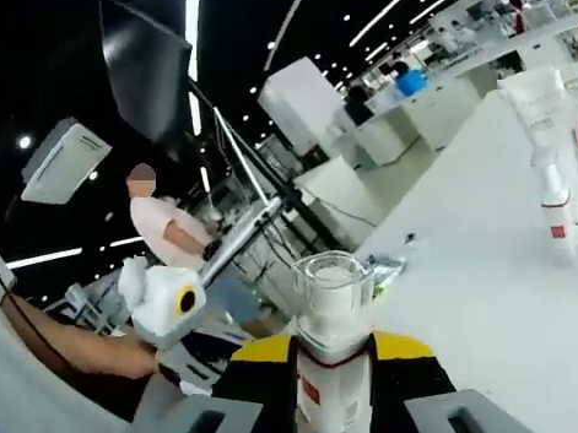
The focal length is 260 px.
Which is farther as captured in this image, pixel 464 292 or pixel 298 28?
pixel 298 28

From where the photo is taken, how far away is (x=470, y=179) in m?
0.41

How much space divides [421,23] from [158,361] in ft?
20.87

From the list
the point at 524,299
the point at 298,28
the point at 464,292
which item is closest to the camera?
the point at 524,299

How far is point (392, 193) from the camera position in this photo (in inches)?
106.53

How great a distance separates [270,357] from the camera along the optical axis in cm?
8.5

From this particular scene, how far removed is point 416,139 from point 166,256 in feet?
12.12

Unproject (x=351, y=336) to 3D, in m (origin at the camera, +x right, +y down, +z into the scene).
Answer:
(0.023, 0.048, 0.093)

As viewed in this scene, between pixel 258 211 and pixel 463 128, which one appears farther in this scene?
pixel 463 128

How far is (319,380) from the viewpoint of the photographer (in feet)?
0.33

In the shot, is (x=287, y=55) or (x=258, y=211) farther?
(x=287, y=55)

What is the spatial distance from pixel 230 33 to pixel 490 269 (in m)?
3.62

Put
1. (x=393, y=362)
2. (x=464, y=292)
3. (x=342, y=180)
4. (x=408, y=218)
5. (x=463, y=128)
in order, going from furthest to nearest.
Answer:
(x=342, y=180) > (x=463, y=128) > (x=408, y=218) > (x=464, y=292) > (x=393, y=362)

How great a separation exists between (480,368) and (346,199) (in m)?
1.95

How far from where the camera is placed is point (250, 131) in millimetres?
5468

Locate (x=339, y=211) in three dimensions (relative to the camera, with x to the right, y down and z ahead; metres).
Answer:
(0.406, -0.041, 2.074)

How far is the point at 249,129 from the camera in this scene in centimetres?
544.9

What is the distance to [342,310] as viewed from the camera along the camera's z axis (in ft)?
0.30

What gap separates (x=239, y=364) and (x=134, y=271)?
0.575ft

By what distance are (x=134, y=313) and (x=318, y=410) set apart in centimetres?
18.3

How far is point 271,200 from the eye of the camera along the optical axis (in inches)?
21.69

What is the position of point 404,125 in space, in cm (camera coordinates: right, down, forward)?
(168.2, -138.5, 344.1)

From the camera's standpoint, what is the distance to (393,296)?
0.34 metres
